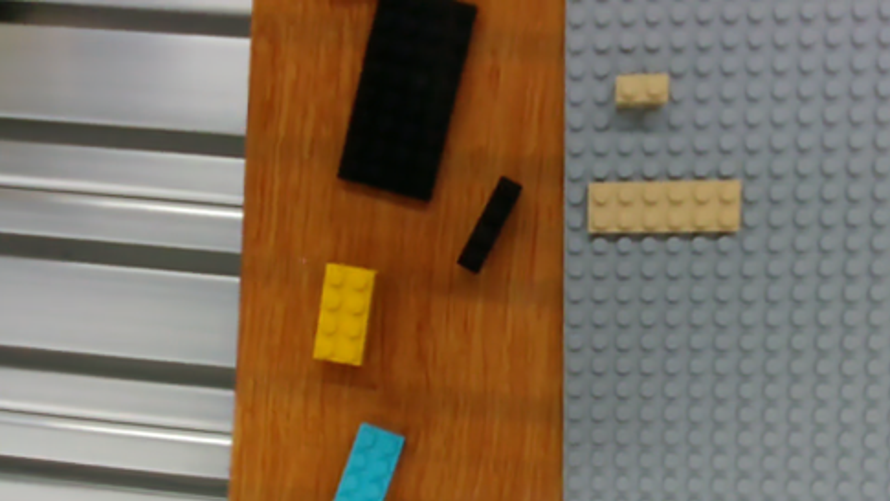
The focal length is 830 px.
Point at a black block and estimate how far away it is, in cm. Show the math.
Location: (419, 39)
Opposite edges: (360, 81), (454, 104)
Size in pixels = sqrt((454 - 360)^2 + (104 - 81)^2) = 97 px
True size: about 3.2 cm
Distance from the camera = focal length * true size / size in pixels = 830 * 3.2 / 97 = 27.4 cm
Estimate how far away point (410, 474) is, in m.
0.29
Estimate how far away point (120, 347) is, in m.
0.29
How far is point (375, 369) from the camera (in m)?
0.29
